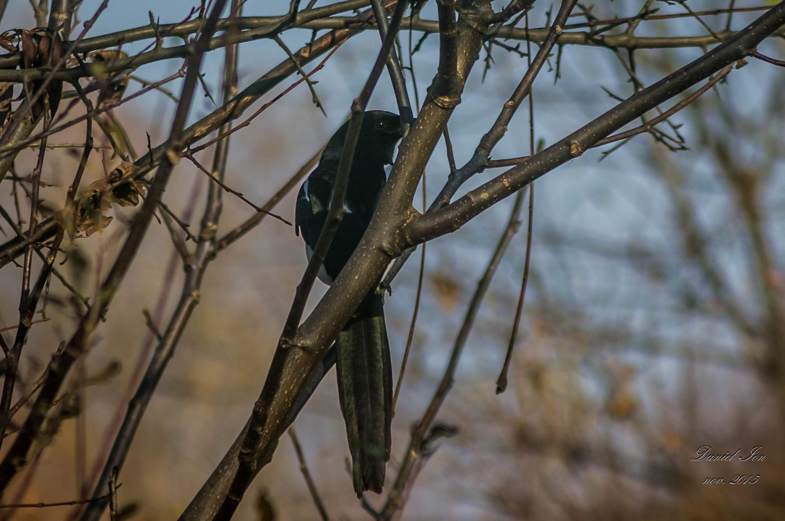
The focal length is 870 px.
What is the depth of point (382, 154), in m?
1.43
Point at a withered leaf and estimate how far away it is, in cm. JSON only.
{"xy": [41, 59], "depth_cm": 97.0}
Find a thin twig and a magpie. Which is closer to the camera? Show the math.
Thin twig: at (230, 190), depth ≈ 90.7 cm
Magpie: at (370, 317), depth ≈ 109.3 cm
Comparison: 90.7 < 109.3
Closer to the camera: thin twig
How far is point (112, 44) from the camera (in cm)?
102.7
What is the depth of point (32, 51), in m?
0.95
